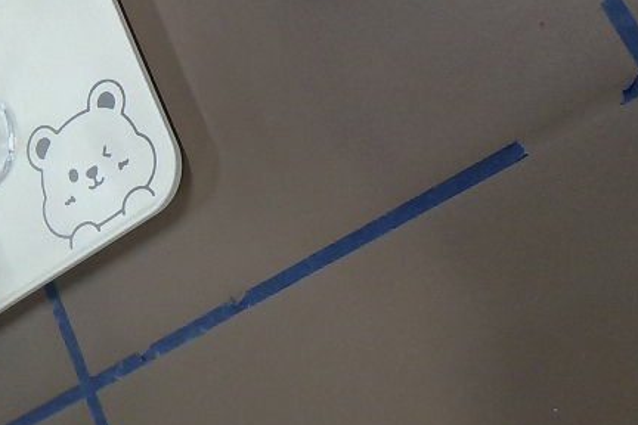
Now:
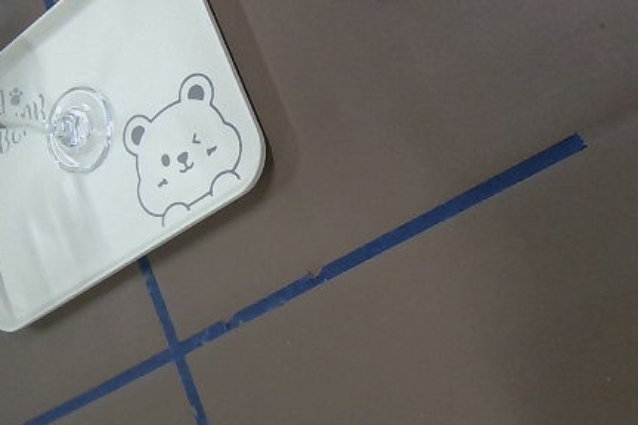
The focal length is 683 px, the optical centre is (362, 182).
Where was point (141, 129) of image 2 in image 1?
[46, 141]
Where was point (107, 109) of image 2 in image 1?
[8, 120]
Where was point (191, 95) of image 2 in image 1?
[100, 103]
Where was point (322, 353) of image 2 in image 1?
[247, 387]
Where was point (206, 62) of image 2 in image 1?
[116, 67]
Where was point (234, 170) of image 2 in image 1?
[148, 185]
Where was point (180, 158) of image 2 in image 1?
[90, 173]
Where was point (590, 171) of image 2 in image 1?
[531, 183]
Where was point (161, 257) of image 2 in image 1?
[70, 282]
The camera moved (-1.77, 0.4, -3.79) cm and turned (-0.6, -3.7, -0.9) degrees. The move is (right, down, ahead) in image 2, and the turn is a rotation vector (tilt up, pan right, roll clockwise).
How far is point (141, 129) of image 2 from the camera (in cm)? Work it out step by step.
Match in image 1: (46, 141)
Lens distortion: small
Without the rotation = (46, 141) rotated by (0.6, 3.7, 0.9) degrees = (99, 131)
Disparity in x = 99 - 141 = -42 px
Pixels from centre = 99 - 362 = -263 px
Depth = (focal length × move right - pixels from centre × move ahead) / disparity = (683 × (-1.77) - (-263) × (-3.79)) / (-42) = (-1208.91 - 996.77) / (-42) = -2205.68 / (-42) = 52.5 cm
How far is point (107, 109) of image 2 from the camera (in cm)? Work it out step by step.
Match in image 1: (8, 120)
Lens distortion: small
Without the rotation = (8, 120) rotated by (0.6, 3.7, 0.9) degrees = (63, 110)
Disparity in x = 63 - 107 = -44 px
Pixels from centre = 63 - 362 = -299 px
Depth = (focal length × move right - pixels from centre × move ahead) / disparity = (683 × (-1.77) - (-299) × (-3.79)) / (-44) = (-1208.91 - 1133.21) / (-44) = -2342.12 / (-44) = 53.2 cm
